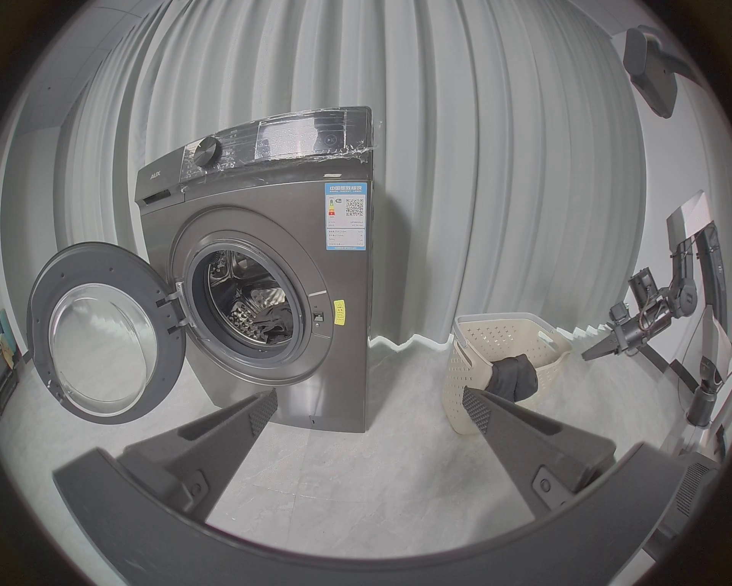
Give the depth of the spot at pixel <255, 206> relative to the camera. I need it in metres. 0.306
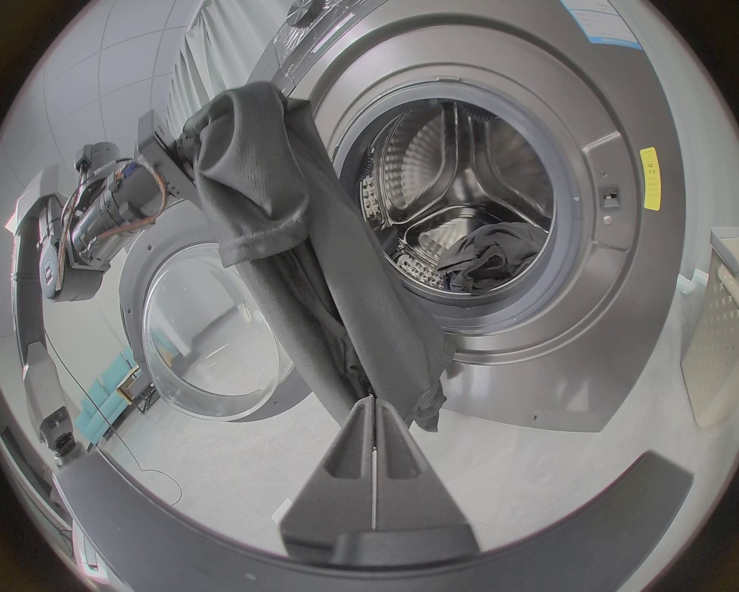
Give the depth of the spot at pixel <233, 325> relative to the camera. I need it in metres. 0.310
